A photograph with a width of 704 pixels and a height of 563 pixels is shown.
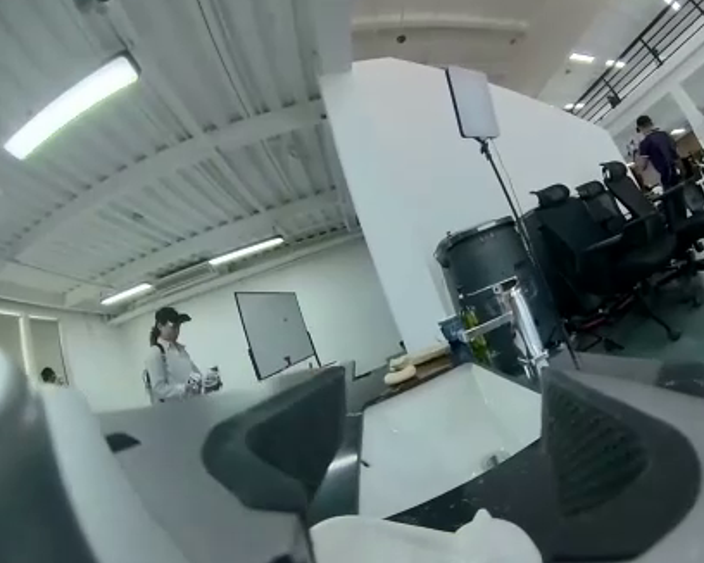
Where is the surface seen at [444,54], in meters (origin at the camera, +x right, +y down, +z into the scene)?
(1.902, -5.584, 4.726)

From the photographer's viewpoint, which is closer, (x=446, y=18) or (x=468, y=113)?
(x=468, y=113)

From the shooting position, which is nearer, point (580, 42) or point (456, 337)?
point (456, 337)

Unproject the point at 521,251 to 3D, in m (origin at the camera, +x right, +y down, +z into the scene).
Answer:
(1.148, -0.191, 1.516)

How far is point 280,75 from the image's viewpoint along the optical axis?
1762 millimetres

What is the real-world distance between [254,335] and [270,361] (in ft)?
1.07

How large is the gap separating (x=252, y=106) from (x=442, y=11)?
5.18 m

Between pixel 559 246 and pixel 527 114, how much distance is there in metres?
2.23

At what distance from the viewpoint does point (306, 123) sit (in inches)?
83.49

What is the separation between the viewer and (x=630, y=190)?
1204 mm

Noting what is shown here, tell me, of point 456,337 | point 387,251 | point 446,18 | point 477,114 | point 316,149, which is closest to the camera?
point 456,337

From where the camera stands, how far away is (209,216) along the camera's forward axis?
11.983 ft

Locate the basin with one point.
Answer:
(440,441)

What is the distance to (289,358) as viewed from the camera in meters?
3.28

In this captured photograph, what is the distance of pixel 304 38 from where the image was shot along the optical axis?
4.838 ft

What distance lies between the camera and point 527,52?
4.25 m

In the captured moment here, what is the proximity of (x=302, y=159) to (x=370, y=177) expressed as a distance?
1.65 meters

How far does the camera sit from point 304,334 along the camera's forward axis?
390.9cm
